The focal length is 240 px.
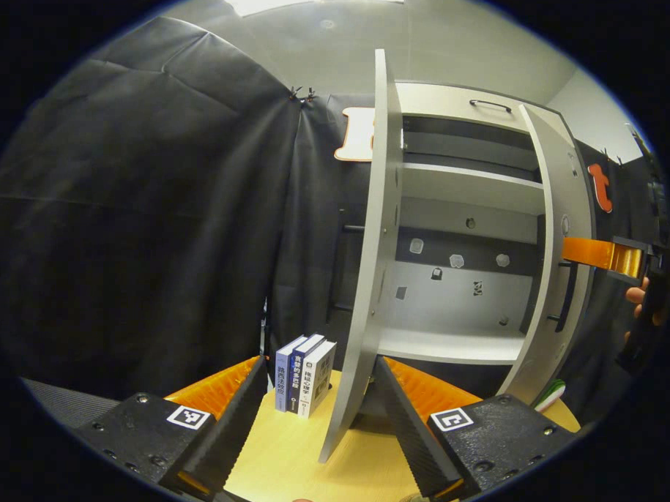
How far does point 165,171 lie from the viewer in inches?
15.58

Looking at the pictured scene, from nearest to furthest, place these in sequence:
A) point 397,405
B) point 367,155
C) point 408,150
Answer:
point 397,405 < point 408,150 < point 367,155

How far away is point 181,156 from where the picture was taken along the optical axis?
0.423 metres

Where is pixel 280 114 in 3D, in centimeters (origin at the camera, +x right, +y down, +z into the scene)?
(-20.9, -61.6, 76.2)

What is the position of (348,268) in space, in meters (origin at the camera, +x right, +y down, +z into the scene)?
(0.048, 0.070, 0.841)

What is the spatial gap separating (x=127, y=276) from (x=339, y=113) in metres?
1.013

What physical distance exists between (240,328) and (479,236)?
82.0 centimetres

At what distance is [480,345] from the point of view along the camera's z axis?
0.448 meters

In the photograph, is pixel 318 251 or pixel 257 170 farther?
pixel 318 251

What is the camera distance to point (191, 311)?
48.8 cm

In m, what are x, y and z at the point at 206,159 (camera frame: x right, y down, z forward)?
(-0.322, -0.268, 0.491)

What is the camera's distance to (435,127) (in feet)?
1.582

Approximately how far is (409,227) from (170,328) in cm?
72.8

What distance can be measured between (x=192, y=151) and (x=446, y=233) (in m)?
0.741

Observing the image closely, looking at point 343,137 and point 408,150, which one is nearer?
point 408,150

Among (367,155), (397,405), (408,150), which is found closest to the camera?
(397,405)

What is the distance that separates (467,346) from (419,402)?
486mm

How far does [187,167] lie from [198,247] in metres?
0.229

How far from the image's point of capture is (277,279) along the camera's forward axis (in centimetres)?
82.0

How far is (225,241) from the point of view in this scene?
0.588 meters

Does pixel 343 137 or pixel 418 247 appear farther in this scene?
pixel 343 137

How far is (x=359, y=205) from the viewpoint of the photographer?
0.836 m

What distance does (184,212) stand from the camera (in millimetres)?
460
